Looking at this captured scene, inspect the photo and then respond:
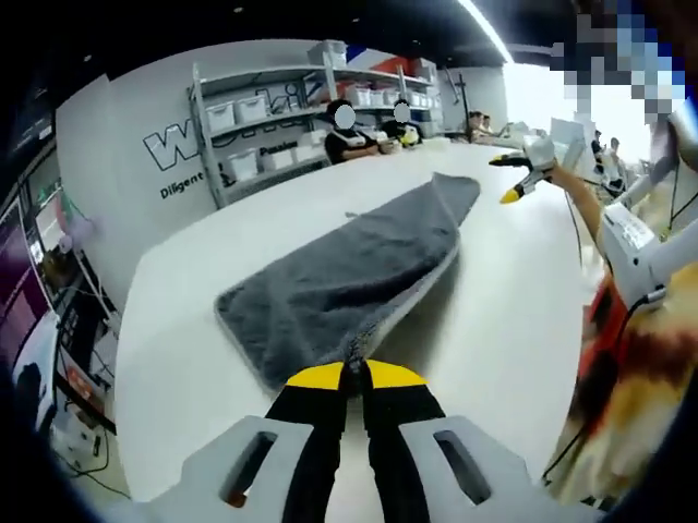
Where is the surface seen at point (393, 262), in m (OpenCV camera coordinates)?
(0.058, 0.001, 0.339)

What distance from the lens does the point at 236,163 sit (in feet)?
6.270

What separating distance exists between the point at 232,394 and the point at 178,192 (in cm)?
262.4

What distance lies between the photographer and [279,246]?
0.462m

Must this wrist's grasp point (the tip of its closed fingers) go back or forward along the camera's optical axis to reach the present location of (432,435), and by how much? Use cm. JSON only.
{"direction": "back", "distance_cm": 6.7}

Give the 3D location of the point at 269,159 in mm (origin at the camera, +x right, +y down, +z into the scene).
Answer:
(-888, -1083, 2173)

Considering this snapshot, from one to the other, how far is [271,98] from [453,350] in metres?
3.209

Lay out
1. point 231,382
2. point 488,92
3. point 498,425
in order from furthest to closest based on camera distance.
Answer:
point 488,92, point 231,382, point 498,425

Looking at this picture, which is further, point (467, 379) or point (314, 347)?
point (314, 347)

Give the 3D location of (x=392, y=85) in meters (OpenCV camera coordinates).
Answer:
(0.736, -3.377, 3.446)

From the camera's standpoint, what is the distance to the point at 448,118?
4.409 meters

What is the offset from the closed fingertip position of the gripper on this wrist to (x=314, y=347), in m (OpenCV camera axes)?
(-0.036, 0.034, 0.092)

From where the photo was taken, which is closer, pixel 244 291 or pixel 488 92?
pixel 244 291

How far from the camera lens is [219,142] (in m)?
2.052

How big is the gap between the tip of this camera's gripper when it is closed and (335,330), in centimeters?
11.1

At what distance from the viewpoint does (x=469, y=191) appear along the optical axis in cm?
54.4

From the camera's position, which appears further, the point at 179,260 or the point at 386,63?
the point at 386,63

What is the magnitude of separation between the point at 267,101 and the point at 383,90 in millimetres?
1726

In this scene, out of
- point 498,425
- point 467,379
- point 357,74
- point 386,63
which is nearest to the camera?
point 498,425

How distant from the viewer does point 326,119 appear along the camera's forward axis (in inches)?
112.89

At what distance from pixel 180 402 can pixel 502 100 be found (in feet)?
22.275

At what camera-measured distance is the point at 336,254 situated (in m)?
0.383

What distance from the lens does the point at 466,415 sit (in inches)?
5.73

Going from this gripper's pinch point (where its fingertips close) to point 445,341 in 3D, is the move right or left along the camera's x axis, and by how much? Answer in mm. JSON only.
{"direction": "right", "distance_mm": 98}

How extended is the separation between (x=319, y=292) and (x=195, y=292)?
27.4cm

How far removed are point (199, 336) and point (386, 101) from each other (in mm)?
3752

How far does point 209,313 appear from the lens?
312 mm
